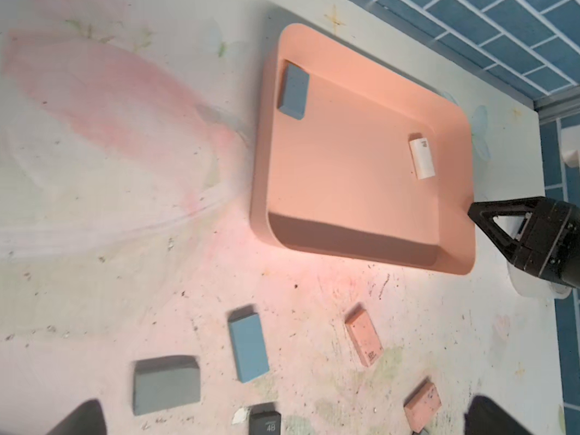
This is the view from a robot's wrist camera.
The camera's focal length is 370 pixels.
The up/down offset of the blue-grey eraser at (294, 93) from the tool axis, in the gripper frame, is 0.01 metres up.
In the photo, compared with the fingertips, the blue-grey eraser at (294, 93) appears higher.
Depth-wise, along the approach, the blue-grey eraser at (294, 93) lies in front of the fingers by 0.29 metres.
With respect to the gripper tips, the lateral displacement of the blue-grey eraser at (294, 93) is 0.01 metres to the right.
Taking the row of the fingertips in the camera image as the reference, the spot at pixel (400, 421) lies below it.
